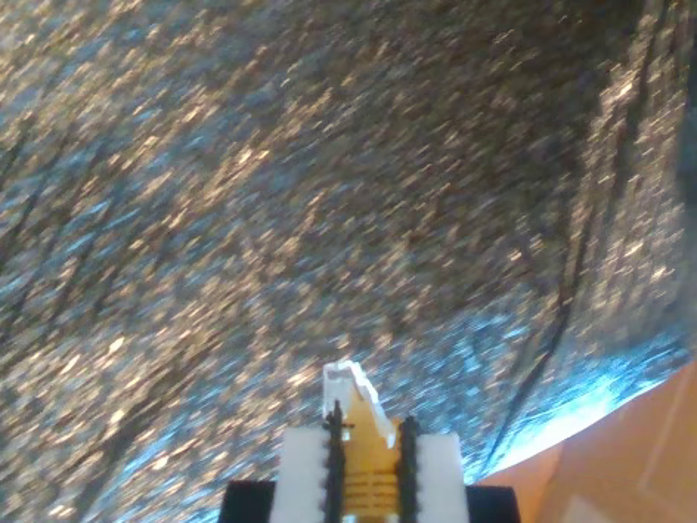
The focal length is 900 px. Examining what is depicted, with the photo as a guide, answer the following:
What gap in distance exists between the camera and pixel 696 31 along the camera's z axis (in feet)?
0.984

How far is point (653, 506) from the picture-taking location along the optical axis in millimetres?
1107

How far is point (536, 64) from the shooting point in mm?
278

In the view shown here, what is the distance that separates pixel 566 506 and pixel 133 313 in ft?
3.562

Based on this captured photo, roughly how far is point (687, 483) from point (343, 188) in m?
0.964

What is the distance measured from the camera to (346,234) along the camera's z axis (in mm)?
257

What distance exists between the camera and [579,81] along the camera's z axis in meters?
0.285

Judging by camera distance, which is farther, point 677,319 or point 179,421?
point 677,319

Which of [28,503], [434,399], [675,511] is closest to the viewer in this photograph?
[28,503]

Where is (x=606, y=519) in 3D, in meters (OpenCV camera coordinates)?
(0.332, 0.332, 1.156)

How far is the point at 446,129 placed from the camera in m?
0.268

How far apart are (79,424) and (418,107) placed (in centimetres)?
12.8

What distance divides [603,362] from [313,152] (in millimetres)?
137

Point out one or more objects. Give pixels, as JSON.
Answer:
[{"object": "cable", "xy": [366, 474]}]

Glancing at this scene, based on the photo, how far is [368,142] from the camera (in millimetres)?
257

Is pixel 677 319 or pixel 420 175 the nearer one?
pixel 420 175

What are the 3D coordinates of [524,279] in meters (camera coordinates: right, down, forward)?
(0.057, 0.006, 0.288)

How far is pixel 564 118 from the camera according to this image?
285mm
